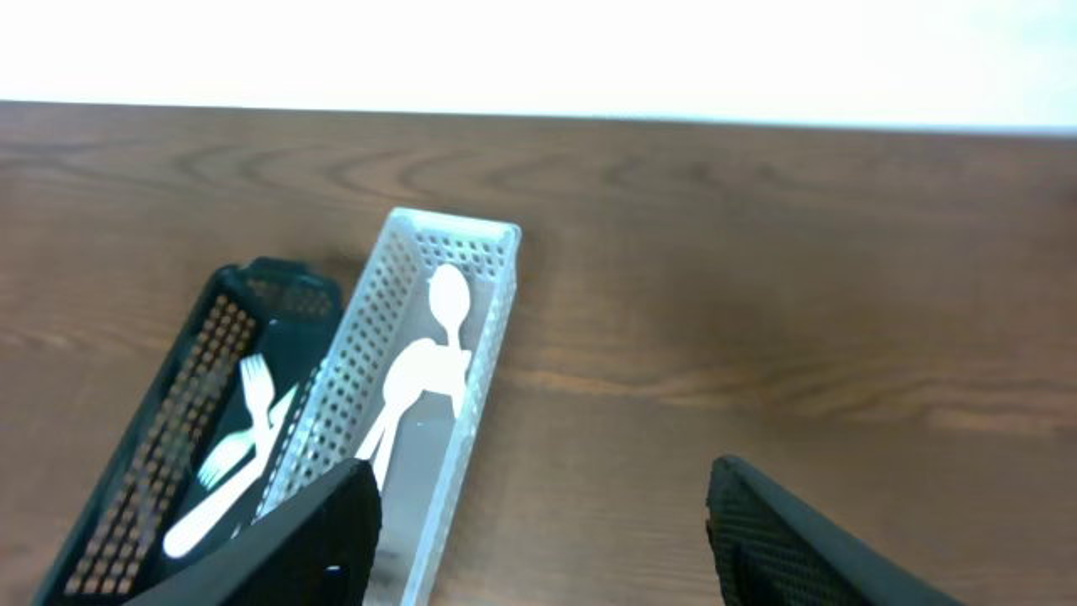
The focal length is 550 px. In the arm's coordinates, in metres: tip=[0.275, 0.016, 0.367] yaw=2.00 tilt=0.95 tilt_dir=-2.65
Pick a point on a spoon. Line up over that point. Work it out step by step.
Spoon: pixel (450, 297)
Going straight down, the gripper lands at: (577, 589)
Offset right in the image: about -0.116 m
Offset up in the image: about 0.251 m
Image right, in the arm's axes = (cos(yaw), sin(yaw)) = (cos(2.00), sin(2.00)) = (-0.416, 0.909)
Image up, in the arm's axes = (-sin(yaw), cos(yaw)) = (-0.909, -0.416)
Move = offset right * image right + offset up * image up = -0.116 * (-0.416, 0.909) + 0.251 * (-0.909, -0.416) = (-0.180, -0.210) m
Target = tip + move = (0.275, 0.016) + (-0.180, -0.210) = (0.095, -0.194) m
Length of the move = sqrt((-0.180)^2 + (-0.210)^2) = 0.277 m
Already lined up (within 0.02 m)? 0.277 >= 0.02, so no
